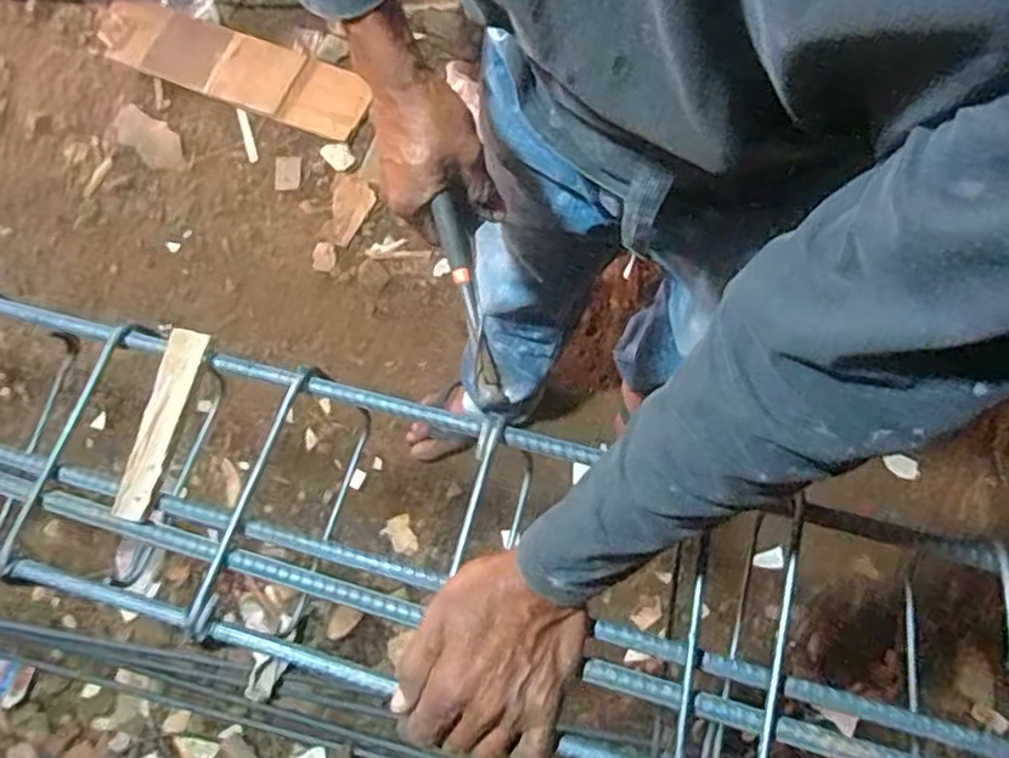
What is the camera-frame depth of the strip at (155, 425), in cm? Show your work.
Edge pixels: (192, 330), (127, 521)
True size parallel to the image plane: about 15.1 cm
Size in pixels = sqrt((192 - 127)^2 + (521 - 330)^2) = 202 px
Focal length: about 710 px
Depth = focal length * true size / size in pixels = 710 * 15.1 / 202 = 53.1 cm
